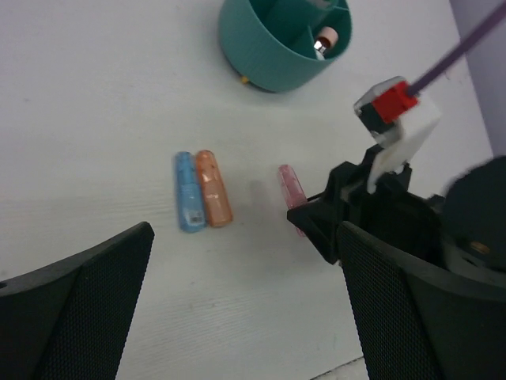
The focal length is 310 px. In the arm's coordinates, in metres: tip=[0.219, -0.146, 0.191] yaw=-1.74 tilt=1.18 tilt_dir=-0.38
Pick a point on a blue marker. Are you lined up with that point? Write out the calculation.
Blue marker: pixel (190, 205)
Spot straight below the gripper: (165, 264)
Error right in the picture ≈ 0.018 m
Error up in the picture ≈ 0.059 m
Picture right, in the arm's axes = (cos(yaw), sin(yaw)) = (cos(-1.74), sin(-1.74)) = (-0.168, -0.986)
Picture up, in the arm's axes = (-sin(yaw), cos(yaw)) = (0.986, -0.168)
Move = error right * picture right + error up * picture up = 0.018 * (-0.168, -0.986) + 0.059 * (0.986, -0.168) = (0.055, -0.028) m
Goal = tip + move = (0.219, -0.146) + (0.055, -0.028) = (0.274, -0.174) m
Distance to move = sqrt(0.055^2 + (-0.028)^2) = 0.062 m
Lined up (within 0.02 m)? 0.062 >= 0.02, so no
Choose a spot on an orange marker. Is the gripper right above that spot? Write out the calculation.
Orange marker: pixel (218, 211)
Spot straight below the gripper: (165, 264)
Error right in the picture ≈ 0.048 m
Error up in the picture ≈ 0.056 m
Picture right, in the arm's axes = (cos(yaw), sin(yaw)) = (cos(-1.74), sin(-1.74)) = (-0.168, -0.986)
Picture up, in the arm's axes = (-sin(yaw), cos(yaw)) = (0.986, -0.168)
Move = error right * picture right + error up * picture up = 0.048 * (-0.168, -0.986) + 0.056 * (0.986, -0.168) = (0.047, -0.057) m
Goal = tip + move = (0.219, -0.146) + (0.047, -0.057) = (0.266, -0.203) m
Distance to move = sqrt(0.047^2 + (-0.057)^2) = 0.074 m
Lined up (within 0.02 m)? 0.074 >= 0.02, so no
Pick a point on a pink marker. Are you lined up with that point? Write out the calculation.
Pink marker: pixel (294, 195)
Spot straight below the gripper: (165, 264)
Error right in the picture ≈ 0.133 m
Error up in the picture ≈ 0.080 m
Picture right, in the arm's axes = (cos(yaw), sin(yaw)) = (cos(-1.74), sin(-1.74)) = (-0.168, -0.986)
Picture up, in the arm's axes = (-sin(yaw), cos(yaw)) = (0.986, -0.168)
Move = error right * picture right + error up * picture up = 0.133 * (-0.168, -0.986) + 0.080 * (0.986, -0.168) = (0.057, -0.145) m
Goal = tip + move = (0.219, -0.146) + (0.057, -0.145) = (0.276, -0.291) m
Distance to move = sqrt(0.057^2 + (-0.145)^2) = 0.156 m
Lined up (within 0.02 m)? 0.156 >= 0.02, so no
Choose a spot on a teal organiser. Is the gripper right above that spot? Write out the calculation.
Teal organiser: pixel (266, 35)
Spot straight below the gripper: (165, 264)
Error right in the picture ≈ 0.061 m
Error up in the picture ≈ 0.220 m
Picture right, in the arm's axes = (cos(yaw), sin(yaw)) = (cos(-1.74), sin(-1.74)) = (-0.168, -0.986)
Picture up, in the arm's axes = (-sin(yaw), cos(yaw)) = (0.986, -0.168)
Move = error right * picture right + error up * picture up = 0.061 * (-0.168, -0.986) + 0.220 * (0.986, -0.168) = (0.207, -0.097) m
Goal = tip + move = (0.219, -0.146) + (0.207, -0.097) = (0.426, -0.243) m
Distance to move = sqrt(0.207^2 + (-0.097)^2) = 0.229 m
Lined up (within 0.02 m)? 0.229 >= 0.02, so no
